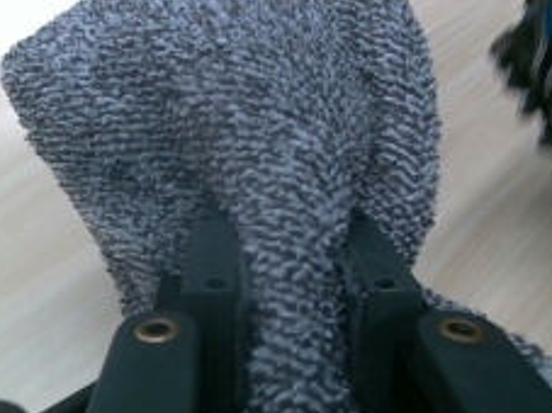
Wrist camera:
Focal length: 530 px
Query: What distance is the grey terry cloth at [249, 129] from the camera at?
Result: 0.091 m.
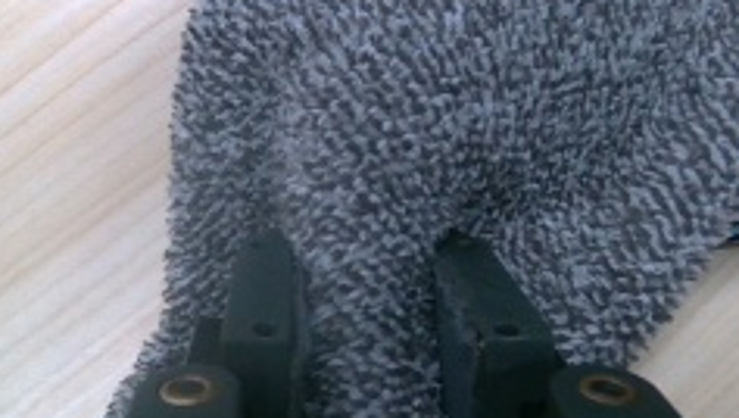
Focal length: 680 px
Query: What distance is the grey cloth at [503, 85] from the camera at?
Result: 0.101 m.
